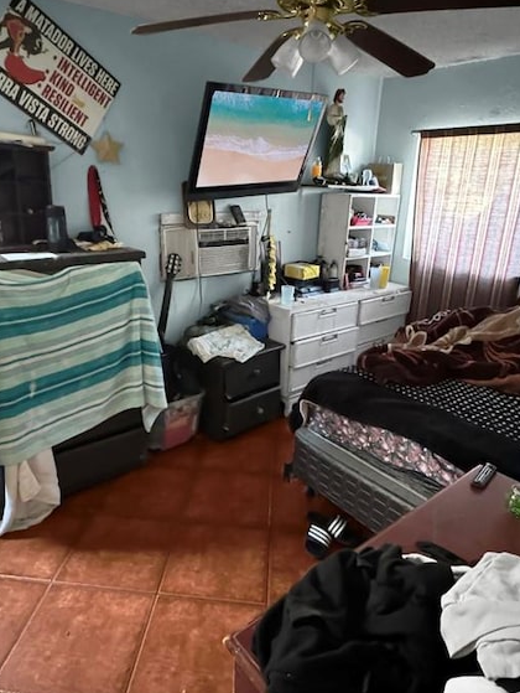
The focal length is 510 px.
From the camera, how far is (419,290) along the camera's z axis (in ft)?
13.2

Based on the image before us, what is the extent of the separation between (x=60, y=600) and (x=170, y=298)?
5.99 feet

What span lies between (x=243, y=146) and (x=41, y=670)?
275 centimetres

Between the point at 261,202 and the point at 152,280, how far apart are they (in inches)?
39.1

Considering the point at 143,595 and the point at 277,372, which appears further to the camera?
the point at 277,372

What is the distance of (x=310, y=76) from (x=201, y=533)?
3.02m

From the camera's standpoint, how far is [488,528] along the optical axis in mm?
1265

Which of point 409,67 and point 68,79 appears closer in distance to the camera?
point 409,67

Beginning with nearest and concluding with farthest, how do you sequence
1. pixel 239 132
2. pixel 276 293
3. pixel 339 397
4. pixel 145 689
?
pixel 145 689
pixel 339 397
pixel 239 132
pixel 276 293

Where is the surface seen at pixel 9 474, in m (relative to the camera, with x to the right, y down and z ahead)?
(-1.11, 0.56, 2.12)

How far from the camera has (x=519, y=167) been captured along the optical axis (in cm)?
339

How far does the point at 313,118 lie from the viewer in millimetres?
3268

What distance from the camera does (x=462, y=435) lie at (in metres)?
1.93

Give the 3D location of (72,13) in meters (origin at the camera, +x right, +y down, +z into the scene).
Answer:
(-0.89, -1.55, 2.46)

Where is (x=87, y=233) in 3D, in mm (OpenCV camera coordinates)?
(-898, -573, 2611)

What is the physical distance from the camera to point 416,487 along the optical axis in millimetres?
1996

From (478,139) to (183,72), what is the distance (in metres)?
1.97

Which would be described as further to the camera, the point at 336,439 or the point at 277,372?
the point at 277,372

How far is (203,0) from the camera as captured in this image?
235 cm

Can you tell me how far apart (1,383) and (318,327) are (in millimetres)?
2060

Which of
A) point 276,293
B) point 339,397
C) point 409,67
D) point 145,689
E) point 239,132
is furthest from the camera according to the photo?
point 276,293

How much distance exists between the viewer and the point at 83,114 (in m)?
2.58

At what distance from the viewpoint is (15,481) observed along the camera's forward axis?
7.01ft
